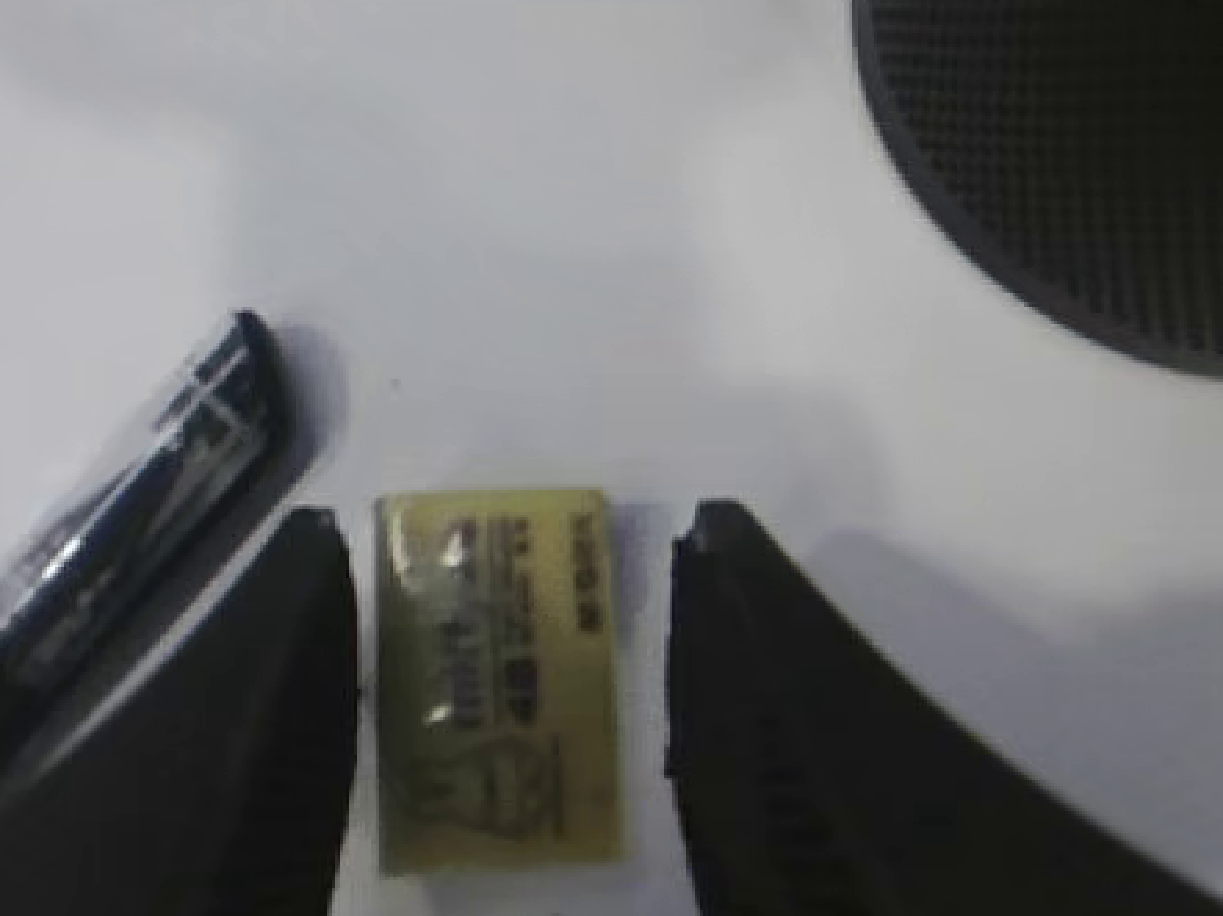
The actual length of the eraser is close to 3.2 centimetres.
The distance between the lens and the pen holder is 10.5 centimetres.
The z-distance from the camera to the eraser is 12.0 centimetres.
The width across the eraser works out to 2.1 centimetres.
